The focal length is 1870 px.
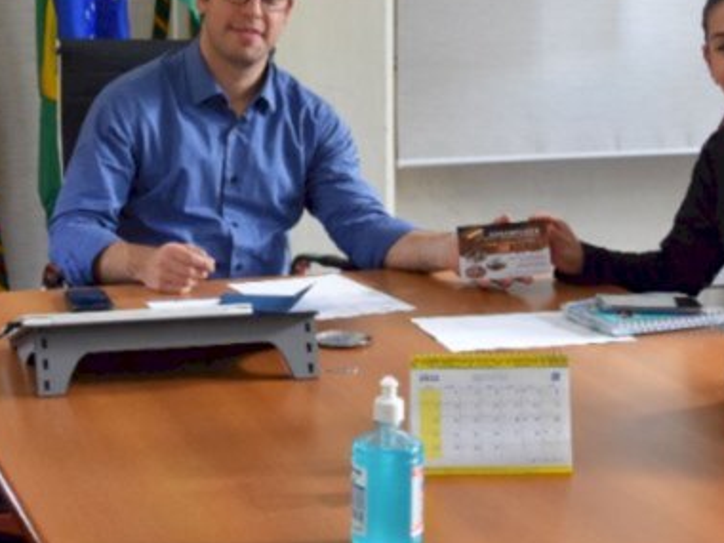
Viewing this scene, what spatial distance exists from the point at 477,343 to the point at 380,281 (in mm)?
581

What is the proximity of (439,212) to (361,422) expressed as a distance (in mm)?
2994

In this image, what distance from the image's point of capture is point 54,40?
14.3 ft

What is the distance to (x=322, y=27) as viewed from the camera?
15.6ft

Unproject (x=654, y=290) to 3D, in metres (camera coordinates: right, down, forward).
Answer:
(0.50, 0.03, 3.18)

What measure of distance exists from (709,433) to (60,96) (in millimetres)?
2071

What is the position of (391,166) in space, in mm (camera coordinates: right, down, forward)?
(78, -277, 4952)

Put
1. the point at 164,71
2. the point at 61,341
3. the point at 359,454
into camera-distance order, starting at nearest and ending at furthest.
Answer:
the point at 359,454
the point at 61,341
the point at 164,71

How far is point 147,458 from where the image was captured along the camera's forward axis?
2111 millimetres

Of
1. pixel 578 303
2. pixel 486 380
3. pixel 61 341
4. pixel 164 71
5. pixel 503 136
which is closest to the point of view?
pixel 486 380

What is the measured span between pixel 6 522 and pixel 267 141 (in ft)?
3.82

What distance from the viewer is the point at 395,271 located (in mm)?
3292

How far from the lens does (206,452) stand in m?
2.13

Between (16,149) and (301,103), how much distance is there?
1.28 meters

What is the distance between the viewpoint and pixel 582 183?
17.7 feet

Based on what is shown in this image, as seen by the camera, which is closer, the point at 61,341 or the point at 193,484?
the point at 193,484

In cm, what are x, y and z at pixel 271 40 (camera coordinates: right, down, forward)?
(-17, -42, 343)

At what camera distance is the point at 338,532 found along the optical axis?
183cm

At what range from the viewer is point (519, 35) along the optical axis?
16.7 ft

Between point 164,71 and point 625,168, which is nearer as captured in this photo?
point 164,71

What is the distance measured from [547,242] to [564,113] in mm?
2159

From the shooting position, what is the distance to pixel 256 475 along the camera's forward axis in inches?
80.1

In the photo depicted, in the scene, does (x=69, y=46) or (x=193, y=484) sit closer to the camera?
(x=193, y=484)
